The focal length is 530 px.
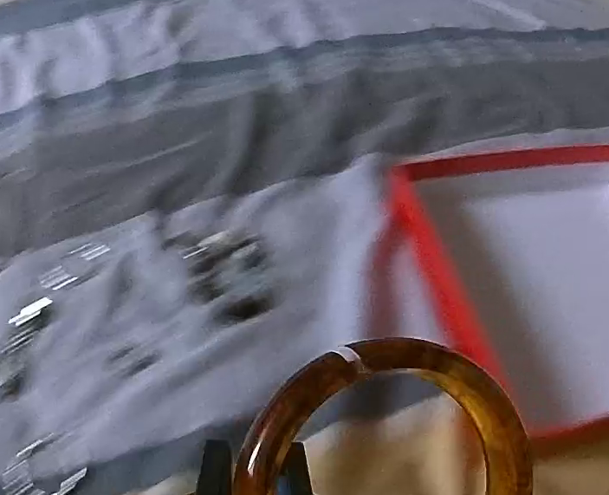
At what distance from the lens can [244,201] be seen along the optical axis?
38.1 centimetres

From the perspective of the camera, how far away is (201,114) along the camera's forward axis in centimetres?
47.7

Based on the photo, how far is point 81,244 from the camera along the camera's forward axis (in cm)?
35.3

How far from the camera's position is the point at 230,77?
53.7 cm

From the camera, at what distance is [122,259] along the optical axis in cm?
34.1

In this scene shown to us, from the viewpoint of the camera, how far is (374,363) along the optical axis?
11.6 cm

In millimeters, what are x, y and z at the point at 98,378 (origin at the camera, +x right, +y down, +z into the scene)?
(-113, 71, 272)

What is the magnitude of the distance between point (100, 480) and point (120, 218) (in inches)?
7.82

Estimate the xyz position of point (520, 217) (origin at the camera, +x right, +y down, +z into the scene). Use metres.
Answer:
(0.158, -0.025, 0.370)

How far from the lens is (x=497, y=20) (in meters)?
0.677

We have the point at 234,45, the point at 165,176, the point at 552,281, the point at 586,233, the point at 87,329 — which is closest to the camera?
the point at 87,329

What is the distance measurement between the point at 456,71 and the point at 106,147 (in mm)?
362

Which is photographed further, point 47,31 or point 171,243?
point 47,31

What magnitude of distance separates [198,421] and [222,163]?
0.222 metres

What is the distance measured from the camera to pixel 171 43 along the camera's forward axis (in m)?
0.622

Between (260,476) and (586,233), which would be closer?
(260,476)

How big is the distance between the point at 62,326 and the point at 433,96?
15.13 inches

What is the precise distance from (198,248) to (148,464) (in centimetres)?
15.2

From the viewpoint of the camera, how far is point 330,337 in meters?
0.291

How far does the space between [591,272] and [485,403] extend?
0.269 meters

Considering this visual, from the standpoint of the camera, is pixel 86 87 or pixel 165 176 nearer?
pixel 165 176

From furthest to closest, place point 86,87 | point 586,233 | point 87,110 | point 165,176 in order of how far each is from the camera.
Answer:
point 86,87 → point 87,110 → point 165,176 → point 586,233

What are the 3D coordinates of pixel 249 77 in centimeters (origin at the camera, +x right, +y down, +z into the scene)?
(-5.3, -17.8, 53.5)
